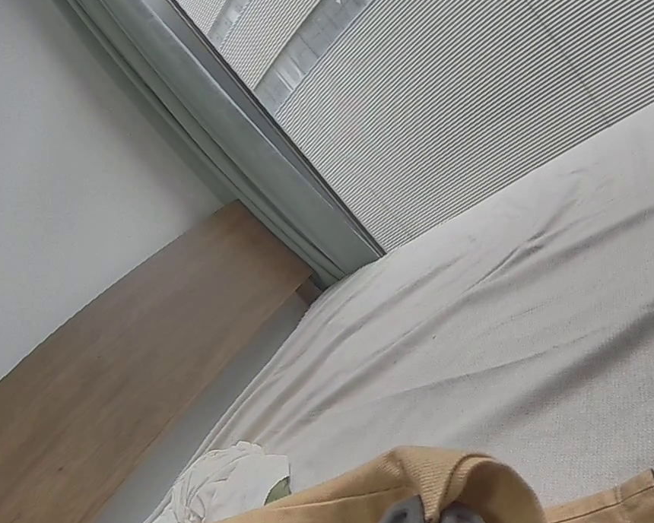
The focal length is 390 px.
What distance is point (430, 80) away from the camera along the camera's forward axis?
1.016 m

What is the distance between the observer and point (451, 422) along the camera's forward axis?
325 mm

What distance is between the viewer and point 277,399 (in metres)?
0.791

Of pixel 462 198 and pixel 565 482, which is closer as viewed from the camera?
pixel 565 482

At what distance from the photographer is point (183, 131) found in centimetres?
138.3

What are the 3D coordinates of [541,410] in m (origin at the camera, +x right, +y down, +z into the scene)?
(0.156, 0.111, 0.250)

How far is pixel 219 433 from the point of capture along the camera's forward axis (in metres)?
0.932

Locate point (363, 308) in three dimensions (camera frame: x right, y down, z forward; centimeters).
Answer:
(8.0, 10.5, 89.4)

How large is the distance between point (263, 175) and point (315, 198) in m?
0.186

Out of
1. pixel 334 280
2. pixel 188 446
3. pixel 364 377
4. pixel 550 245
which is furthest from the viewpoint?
pixel 334 280

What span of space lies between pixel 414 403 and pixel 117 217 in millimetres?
1209

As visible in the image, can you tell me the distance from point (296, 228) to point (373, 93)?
1.673 ft

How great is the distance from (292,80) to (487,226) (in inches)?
33.80

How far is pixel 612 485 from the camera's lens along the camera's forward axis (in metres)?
0.159

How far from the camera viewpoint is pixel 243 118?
4.186ft

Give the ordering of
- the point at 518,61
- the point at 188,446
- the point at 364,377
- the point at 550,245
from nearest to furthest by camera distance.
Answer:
1. the point at 550,245
2. the point at 364,377
3. the point at 518,61
4. the point at 188,446

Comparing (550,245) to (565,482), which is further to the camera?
(550,245)

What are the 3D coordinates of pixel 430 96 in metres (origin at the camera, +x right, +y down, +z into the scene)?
(0.271, -0.467, 1.037)

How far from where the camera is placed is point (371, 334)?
695 mm

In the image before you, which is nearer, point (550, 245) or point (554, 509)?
point (554, 509)

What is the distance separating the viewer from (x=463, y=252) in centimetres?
71.0

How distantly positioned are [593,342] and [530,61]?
866 millimetres

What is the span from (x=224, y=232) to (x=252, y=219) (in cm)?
12.7
